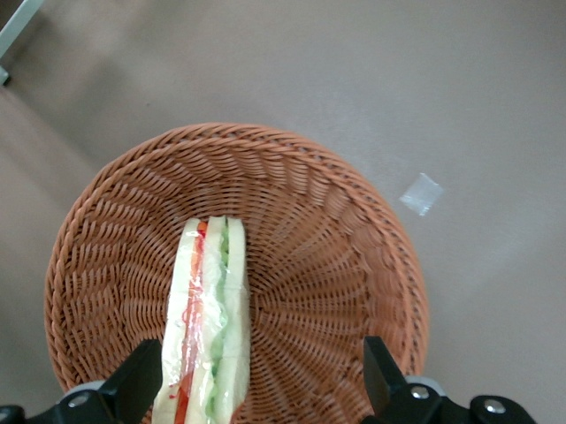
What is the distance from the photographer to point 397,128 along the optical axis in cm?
29.4

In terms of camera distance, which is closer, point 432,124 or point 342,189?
point 342,189

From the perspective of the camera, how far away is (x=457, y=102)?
0.29 meters

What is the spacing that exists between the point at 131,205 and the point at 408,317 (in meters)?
0.23

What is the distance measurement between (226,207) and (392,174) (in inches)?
5.71

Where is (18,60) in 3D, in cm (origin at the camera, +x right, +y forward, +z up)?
(-24.6, 31.5, 14.4)

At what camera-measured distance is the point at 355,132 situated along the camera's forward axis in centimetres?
29.7

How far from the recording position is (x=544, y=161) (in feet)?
0.94

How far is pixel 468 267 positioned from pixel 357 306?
10.3 centimetres

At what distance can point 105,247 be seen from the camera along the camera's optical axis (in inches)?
11.46

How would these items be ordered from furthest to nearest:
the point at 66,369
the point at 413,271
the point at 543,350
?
the point at 543,350
the point at 66,369
the point at 413,271

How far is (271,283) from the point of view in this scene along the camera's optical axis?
294mm

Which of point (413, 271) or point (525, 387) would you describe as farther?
point (525, 387)

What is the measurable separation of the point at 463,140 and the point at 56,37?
14.73 inches

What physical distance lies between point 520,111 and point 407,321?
201mm

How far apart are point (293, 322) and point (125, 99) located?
0.822ft

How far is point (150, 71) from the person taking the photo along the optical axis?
306 mm

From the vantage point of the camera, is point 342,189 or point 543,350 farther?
point 543,350

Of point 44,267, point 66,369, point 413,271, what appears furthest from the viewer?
point 44,267

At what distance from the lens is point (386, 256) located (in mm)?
251

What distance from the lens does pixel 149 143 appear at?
0.25 meters

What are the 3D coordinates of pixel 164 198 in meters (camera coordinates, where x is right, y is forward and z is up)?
(-0.105, 0.298, 0.016)

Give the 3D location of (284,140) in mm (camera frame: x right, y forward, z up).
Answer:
(-1, 244, 55)
